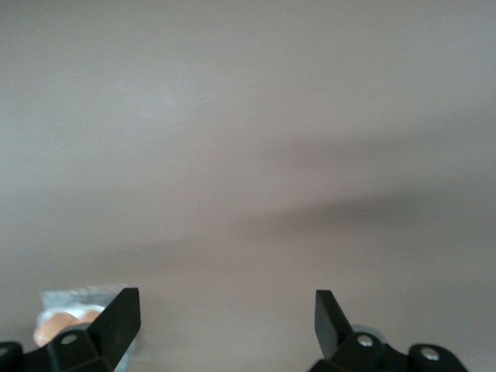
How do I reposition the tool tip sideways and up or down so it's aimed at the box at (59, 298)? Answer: left: 25.6 centimetres, then down: 12.6 centimetres
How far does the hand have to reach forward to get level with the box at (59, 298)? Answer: 24.4 centimetres
